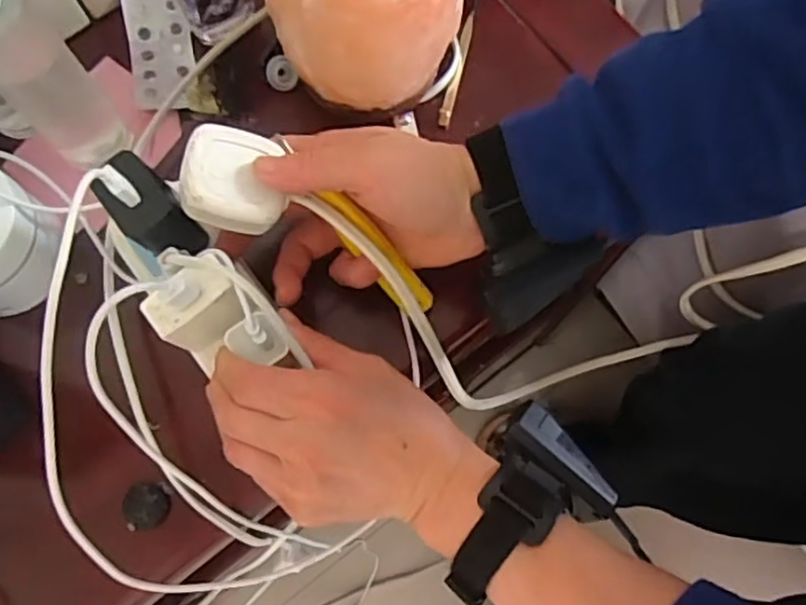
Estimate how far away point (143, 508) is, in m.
0.381
